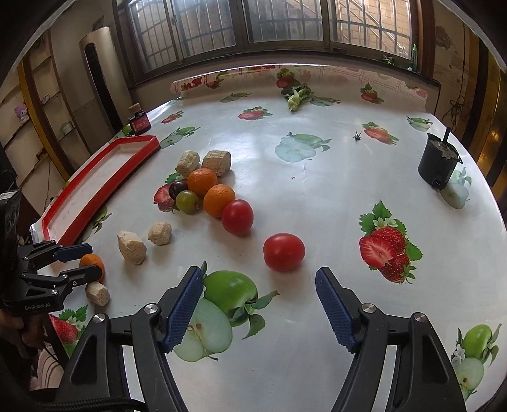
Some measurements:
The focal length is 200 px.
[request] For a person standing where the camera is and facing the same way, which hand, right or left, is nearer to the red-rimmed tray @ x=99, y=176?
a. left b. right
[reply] a
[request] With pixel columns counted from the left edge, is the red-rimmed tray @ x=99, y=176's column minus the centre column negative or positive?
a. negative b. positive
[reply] a
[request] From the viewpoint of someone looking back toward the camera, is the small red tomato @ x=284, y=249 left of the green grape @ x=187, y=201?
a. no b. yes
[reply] b
